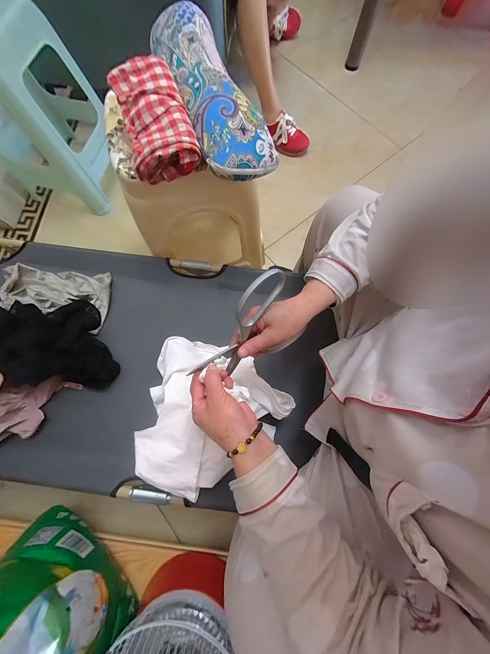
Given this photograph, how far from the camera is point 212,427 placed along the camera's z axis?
0.275 m

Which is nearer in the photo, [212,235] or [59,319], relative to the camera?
[59,319]

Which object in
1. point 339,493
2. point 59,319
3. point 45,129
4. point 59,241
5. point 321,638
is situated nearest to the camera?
point 321,638

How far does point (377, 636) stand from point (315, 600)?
0.052 meters

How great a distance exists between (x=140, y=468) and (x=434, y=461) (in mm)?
444

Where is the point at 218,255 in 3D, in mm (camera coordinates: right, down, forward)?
(-101, -273, 862)

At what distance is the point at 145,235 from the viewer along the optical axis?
0.538 metres

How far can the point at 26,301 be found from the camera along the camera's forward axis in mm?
516

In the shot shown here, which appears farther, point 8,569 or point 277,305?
point 8,569

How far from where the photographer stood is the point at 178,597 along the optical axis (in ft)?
1.498

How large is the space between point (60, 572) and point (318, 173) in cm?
144.4

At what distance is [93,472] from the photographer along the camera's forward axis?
46.9cm

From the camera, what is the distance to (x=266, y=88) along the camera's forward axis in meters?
0.842

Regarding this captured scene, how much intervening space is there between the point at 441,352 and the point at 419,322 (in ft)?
0.146

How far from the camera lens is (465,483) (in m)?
0.174

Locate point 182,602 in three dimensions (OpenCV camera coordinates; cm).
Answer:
(-12.5, 55.3, 45.2)

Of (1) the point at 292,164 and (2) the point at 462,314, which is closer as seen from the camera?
(2) the point at 462,314

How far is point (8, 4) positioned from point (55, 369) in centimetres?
88.9

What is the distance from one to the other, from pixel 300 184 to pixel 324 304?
0.881 meters

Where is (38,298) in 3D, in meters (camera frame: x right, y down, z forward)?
(-0.477, -0.065, 0.518)

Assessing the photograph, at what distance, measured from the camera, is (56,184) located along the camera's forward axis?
2.709 feet

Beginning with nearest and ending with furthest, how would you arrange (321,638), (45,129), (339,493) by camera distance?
(321,638) → (339,493) → (45,129)

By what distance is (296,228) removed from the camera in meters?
0.904
